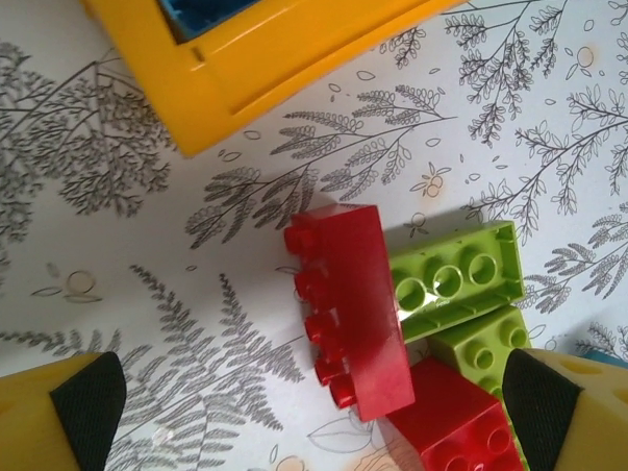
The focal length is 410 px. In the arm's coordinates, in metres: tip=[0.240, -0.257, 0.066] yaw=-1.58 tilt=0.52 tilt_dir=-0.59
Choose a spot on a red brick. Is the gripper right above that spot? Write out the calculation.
Red brick: pixel (354, 310)
Where the gripper would land: (267, 316)
Error right in the picture ≈ 0.019 m
Error up in the picture ≈ 0.007 m
Picture right, in the arm's axes = (cos(yaw), sin(yaw)) = (cos(-1.58), sin(-1.58)) = (-0.009, -1.000)
Picture up, in the arm's axes = (-sin(yaw), cos(yaw)) = (1.000, -0.009)
Move = error right × picture right + error up × picture up = 0.019 × (-0.009, -1.000) + 0.007 × (1.000, -0.009) = (0.007, -0.019) m
Target = tip + move = (0.240, -0.257) + (0.007, -0.019) = (0.247, -0.276) m
Length of the move = √(0.007² + (-0.019)²) = 0.02025 m
Lined up (within 0.02 m)? 0.02025 ≥ 0.02, so no
